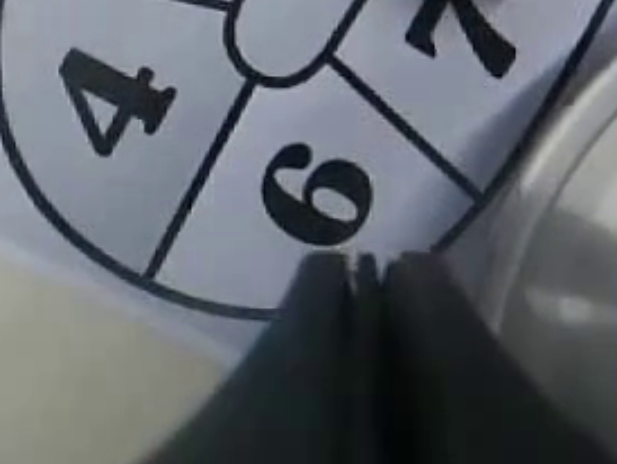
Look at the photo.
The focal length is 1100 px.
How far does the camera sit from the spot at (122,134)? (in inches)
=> 9.0 in
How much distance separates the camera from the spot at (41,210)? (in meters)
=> 0.230 m
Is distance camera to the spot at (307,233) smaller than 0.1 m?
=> no
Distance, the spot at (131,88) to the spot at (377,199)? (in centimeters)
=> 5.5 cm
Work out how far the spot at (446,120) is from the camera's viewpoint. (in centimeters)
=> 23.0 cm
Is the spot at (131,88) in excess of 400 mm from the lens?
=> no
